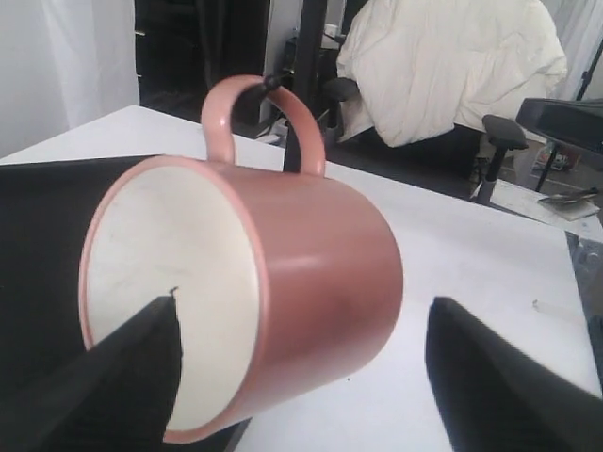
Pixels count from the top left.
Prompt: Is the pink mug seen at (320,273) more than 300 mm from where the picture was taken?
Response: no

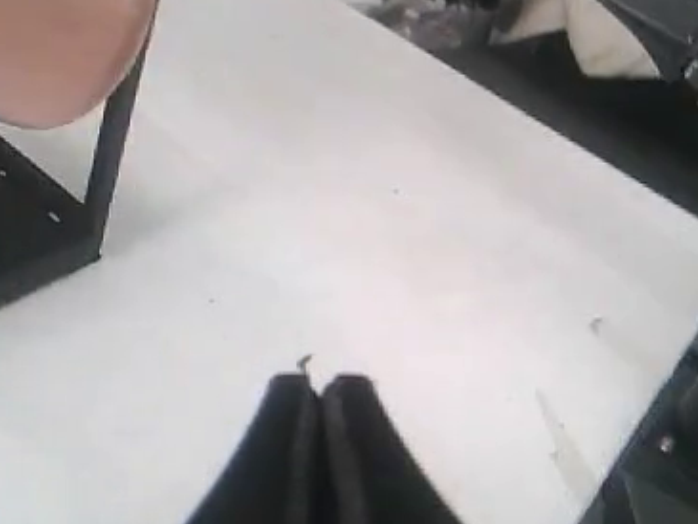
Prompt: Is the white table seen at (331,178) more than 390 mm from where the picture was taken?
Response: yes

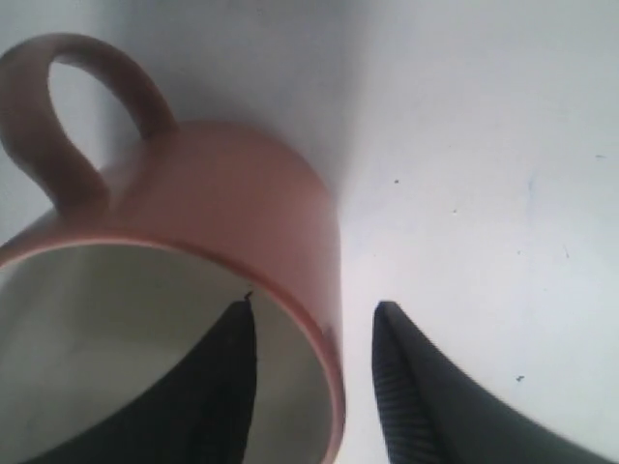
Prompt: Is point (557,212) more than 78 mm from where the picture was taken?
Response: yes

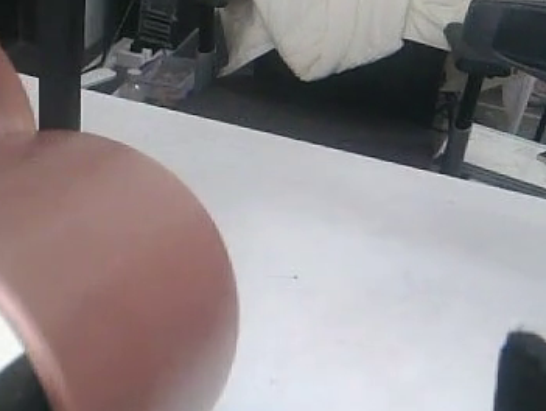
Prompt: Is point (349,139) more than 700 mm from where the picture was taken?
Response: yes

